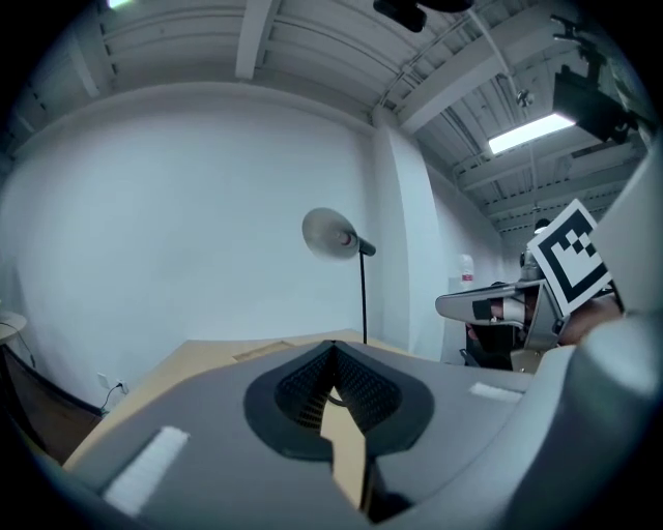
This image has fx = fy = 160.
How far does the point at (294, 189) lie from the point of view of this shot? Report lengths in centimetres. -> Approx. 100.8 centimetres
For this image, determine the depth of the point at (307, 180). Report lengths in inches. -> Approx. 41.5 inches
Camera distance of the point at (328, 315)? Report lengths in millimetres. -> Approx. 1034 millimetres
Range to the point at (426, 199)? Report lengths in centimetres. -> Approx. 134.0 centimetres
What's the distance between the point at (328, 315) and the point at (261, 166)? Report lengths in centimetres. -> Approx. 112.4 centimetres
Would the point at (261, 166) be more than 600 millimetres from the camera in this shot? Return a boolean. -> True
